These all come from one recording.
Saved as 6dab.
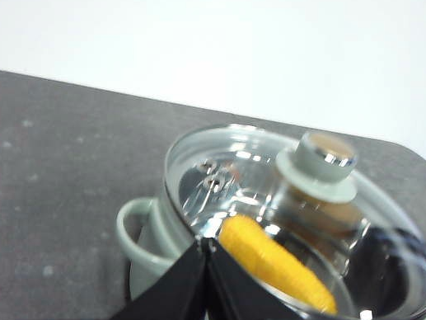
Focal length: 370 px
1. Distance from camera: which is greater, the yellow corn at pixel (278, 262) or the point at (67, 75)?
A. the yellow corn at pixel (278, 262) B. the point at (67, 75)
B
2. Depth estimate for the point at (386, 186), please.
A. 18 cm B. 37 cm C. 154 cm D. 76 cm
D
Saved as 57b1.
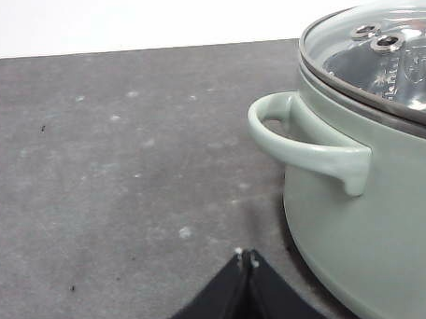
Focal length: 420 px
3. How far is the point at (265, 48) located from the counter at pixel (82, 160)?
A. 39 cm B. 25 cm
A
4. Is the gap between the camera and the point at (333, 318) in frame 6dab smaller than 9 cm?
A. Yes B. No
B
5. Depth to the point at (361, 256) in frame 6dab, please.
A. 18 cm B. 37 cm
B
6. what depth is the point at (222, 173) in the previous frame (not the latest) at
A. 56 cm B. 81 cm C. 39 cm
C
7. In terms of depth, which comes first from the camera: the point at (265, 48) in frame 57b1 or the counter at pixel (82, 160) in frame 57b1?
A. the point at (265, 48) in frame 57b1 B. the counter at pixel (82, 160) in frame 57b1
B
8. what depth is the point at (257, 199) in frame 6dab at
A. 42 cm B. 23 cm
A
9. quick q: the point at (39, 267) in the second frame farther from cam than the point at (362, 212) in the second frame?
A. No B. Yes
B
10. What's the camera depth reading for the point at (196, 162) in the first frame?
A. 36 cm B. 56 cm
A
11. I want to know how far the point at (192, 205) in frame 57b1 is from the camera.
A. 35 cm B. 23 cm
A
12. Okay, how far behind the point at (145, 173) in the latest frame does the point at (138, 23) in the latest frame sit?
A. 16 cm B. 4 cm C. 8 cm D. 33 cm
D
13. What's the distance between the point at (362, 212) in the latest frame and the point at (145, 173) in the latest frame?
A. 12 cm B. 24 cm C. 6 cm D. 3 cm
B
